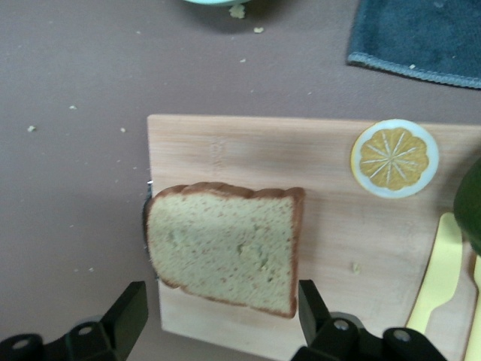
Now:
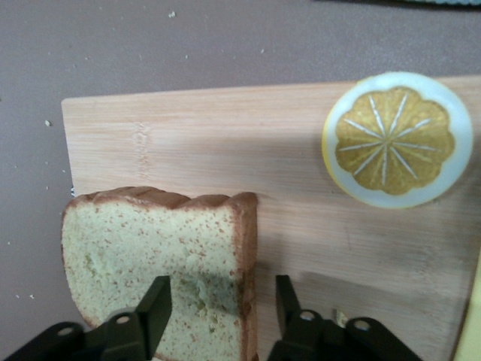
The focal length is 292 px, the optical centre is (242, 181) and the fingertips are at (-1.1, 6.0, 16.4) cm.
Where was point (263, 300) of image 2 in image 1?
[303, 259]
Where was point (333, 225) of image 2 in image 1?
[353, 208]
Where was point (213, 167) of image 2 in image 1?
[273, 170]
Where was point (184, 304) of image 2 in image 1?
[250, 263]
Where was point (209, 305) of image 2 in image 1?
[269, 262]
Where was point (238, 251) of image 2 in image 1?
[295, 225]
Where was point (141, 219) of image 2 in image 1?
[222, 206]
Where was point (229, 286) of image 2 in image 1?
[285, 248]
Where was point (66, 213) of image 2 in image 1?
[155, 201]
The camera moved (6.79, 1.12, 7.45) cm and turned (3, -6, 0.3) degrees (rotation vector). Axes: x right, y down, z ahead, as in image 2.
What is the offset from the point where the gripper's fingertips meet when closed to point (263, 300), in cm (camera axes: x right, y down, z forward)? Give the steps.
Match in image 1: (303, 259)
Lens distortion: small
Corrected for the turn = (303, 259) rotated by (-3, 6, -0.3) degrees = (337, 278)
Shift in x = 337 − 263 = 74 px
Pixels from centre = 337 − 242 = 95 px
Depth = (focal length × move right − pixels from centre × move ahead) ÷ shift = (292 × 6.79 − 95 × 7.45) ÷ 74 = (1982.68 − 707.75) ÷ 74 = 1274.93 ÷ 74 = 17.2 cm
Right of the camera = (x − centre x) × depth ÷ focal length = (263 − 242) × 17.2 ÷ 292 = 1.2 cm
Down from the camera = (y − centre y) × depth ÷ focal length = (300 − 181) × 17.2 ÷ 292 = 7.0 cm
From the fingertips = (right, down, depth) − fingertips = (1.2, 7.0, 17.2) − (-1.1, 6.0, 16.4) = (2.3, 1.0, 0.8) cm
Between the fingers? maybe
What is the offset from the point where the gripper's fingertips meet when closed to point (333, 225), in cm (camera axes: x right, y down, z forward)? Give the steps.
Match in image 1: (353, 208)
Lens distortion: small
Corrected for the turn = (353, 208) rotated by (-3, 6, -0.3) degrees = (391, 224)
Shift in x = 391 − 333 = 58 px
Pixels from centre = 391 − 242 = 149 px
Depth = (focal length × move right − pixels from centre × move ahead) ÷ shift = (292 × 6.79 − 149 × 7.45) ÷ 58 = (1982.68 − 1110.05) ÷ 58 = 872.63 ÷ 58 = 15.0 cm
Right of the camera = (x − centre x) × depth ÷ focal length = (333 − 242) × 15.0 ÷ 292 = 4.7 cm
Down from the camera = (y − centre y) × depth ÷ focal length = (225 − 181) × 15.0 ÷ 292 = 2.3 cm
From the fingertips = (right, down, depth) − fingertips = (4.7, 2.3, 15.0) − (-1.1, 6.0, 16.4) = (5.8, -3.7, -1.4) cm
Between the fingers? no
